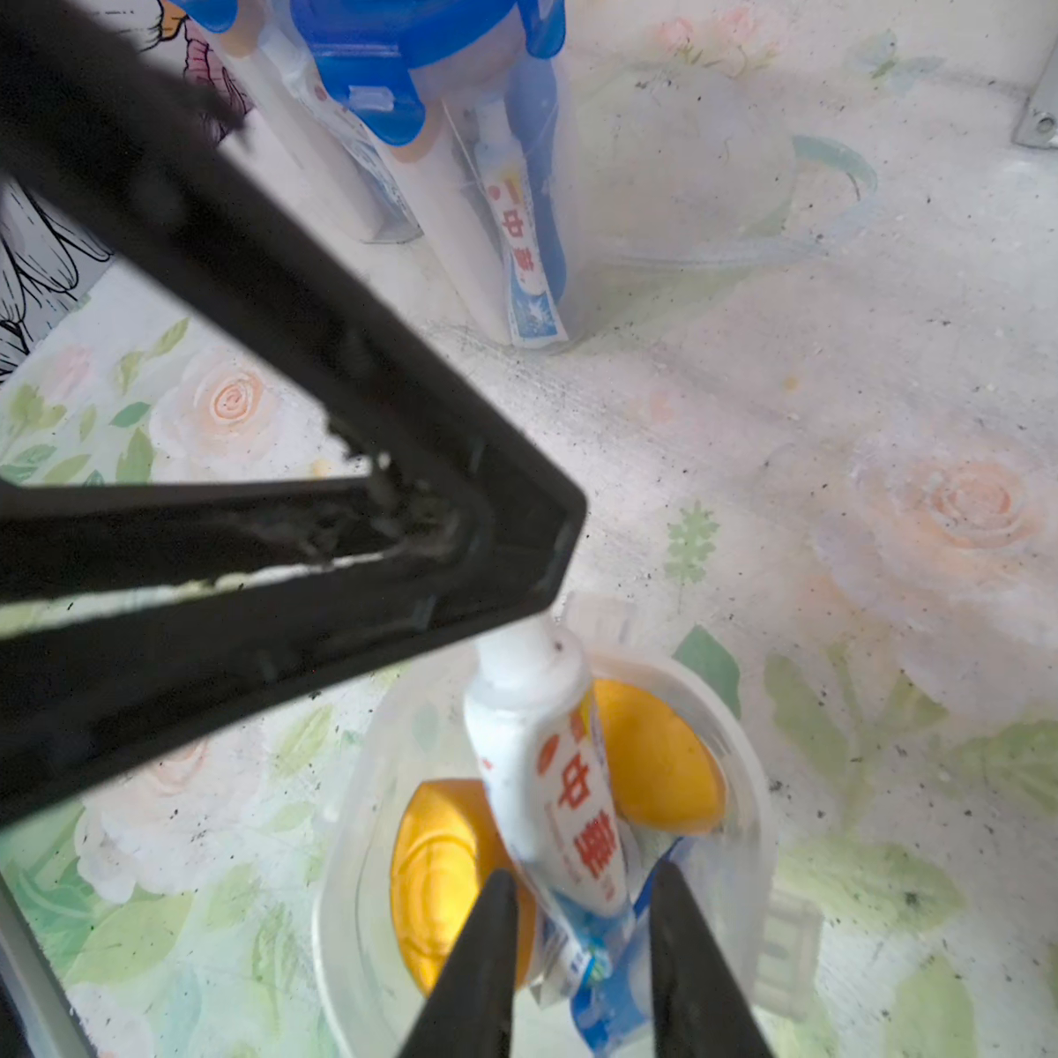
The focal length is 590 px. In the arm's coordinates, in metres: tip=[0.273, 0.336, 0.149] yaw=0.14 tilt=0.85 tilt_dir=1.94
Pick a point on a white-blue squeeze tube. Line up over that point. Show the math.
White-blue squeeze tube: at (540, 759)
Going straight down, the gripper lands at: (672, 833)
Gap right in the picture ~ -0.004 m
Gap up in the picture ~ 0.018 m
Picture right, in the arm's axes = (cos(yaw), sin(yaw)) = (cos(0.14), sin(0.14)) = (0.990, 0.140)
Picture up, in the arm's axes = (-sin(yaw), cos(yaw)) = (-0.140, 0.990)
Move = gap right * picture right + gap up * picture up = -0.004 * (0.990, 0.140) + 0.018 * (-0.140, 0.990) = (-0.006, 0.017) m
Target = tip + move = (0.273, 0.336) + (-0.006, 0.017) = (0.267, 0.353) m
Distance to move = sqrt((-0.006)**2 + 0.017**2) = 0.018 m
Lined up before moving (within 0.02 m)? 0.018 < 0.02, so yes
